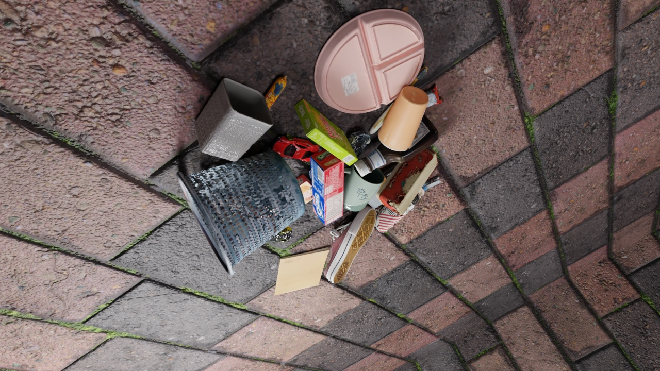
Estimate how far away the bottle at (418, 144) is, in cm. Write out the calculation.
Opposite edges: (360, 175), (434, 126)
Real size across the view ~ 20.1 cm
Size in pixels = sqrt((434 - 360)**2 + (175 - 126)**2) = 89 px
Focal length ~ 470 px
Distance from the camera = focal length * real size / size in pixels = 470 * 20.1 / 89 = 106.1 cm
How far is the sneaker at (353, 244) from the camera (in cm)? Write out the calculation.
Opposite edges: (369, 206), (325, 277)
Real size across the view ~ 23.3 cm
Size in pixels = sqrt((369 - 325)**2 + (277 - 206)**2) = 84 px
Distance from the camera = focal length * real size / size in pixels = 470 * 23.3 / 84 = 130.4 cm
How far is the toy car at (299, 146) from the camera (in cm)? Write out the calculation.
Opposite edges: (276, 140), (319, 151)
Real size across the view ~ 9.3 cm
Size in pixels = sqrt((319 - 276)**2 + (151 - 140)**2) = 44 px
Distance from the camera = focal length * real size / size in pixels = 470 * 9.3 / 44 = 99.3 cm
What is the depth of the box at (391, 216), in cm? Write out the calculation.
Opposite edges: (375, 228), (422, 188)
Real size across the view ~ 17.0 cm
Size in pixels = sqrt((422 - 375)**2 + (228 - 188)**2) = 62 px
Distance from the camera = focal length * real size / size in pixels = 470 * 17.0 / 62 = 128.9 cm
